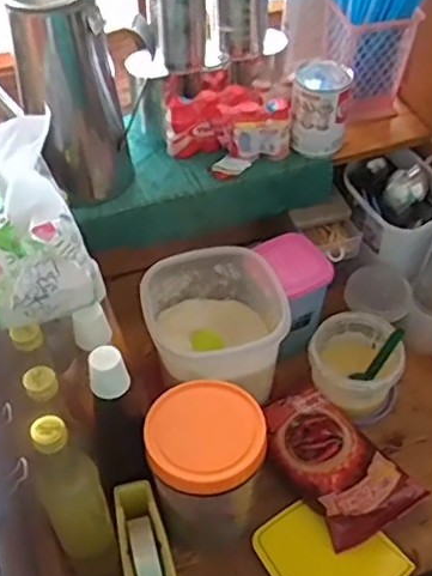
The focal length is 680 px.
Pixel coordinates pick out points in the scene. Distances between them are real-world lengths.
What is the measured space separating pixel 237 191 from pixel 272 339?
21.6 centimetres

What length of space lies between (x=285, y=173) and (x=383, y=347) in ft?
0.87

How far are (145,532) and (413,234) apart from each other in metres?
0.51

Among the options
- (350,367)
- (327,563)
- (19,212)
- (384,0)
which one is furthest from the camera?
(350,367)

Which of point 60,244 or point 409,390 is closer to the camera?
point 60,244

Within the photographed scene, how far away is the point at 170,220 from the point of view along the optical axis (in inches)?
35.57

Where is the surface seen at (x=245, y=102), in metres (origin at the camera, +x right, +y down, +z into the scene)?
(0.039, -0.240, 0.896)

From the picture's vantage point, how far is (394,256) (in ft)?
3.08

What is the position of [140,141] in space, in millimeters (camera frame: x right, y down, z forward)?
(-103, -199, 943)

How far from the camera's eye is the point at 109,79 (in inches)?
31.87

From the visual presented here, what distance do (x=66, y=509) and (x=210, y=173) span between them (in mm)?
466

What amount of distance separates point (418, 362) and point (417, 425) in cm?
9.8

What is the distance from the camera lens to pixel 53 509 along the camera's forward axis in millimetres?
638

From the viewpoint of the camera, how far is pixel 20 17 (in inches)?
28.54

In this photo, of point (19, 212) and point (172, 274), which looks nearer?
point (19, 212)

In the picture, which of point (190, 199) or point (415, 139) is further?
point (415, 139)

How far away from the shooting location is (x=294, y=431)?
83.0cm

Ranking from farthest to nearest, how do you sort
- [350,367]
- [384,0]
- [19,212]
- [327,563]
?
[350,367], [384,0], [327,563], [19,212]

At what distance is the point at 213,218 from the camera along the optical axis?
91.7 cm

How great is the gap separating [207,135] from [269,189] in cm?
10.9

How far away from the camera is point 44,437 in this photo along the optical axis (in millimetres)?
567

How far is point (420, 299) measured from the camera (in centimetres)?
93.9

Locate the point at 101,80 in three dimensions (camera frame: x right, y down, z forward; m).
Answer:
(-0.132, -0.238, 0.797)
